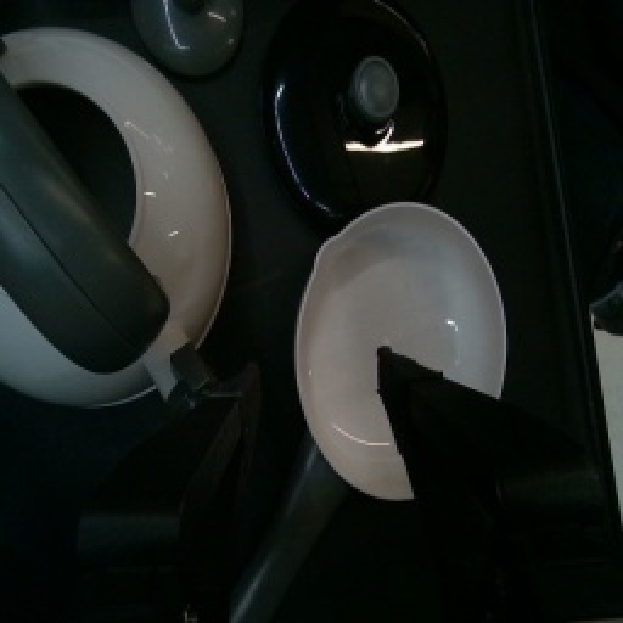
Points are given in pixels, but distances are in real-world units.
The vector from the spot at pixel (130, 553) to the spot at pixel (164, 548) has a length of 0.6 centimetres.
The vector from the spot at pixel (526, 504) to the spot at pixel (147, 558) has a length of 7.1 centimetres.
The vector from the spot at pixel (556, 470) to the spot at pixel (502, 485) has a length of 1.1 centimetres.
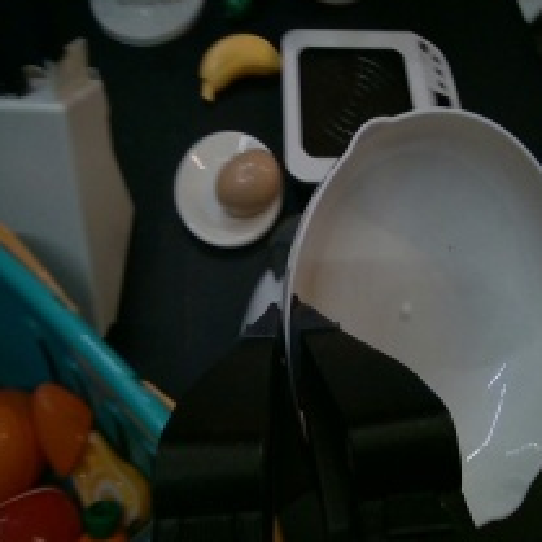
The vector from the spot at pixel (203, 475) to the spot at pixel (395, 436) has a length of 3.4 centimetres.
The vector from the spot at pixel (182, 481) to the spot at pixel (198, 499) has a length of 0.4 centimetres.
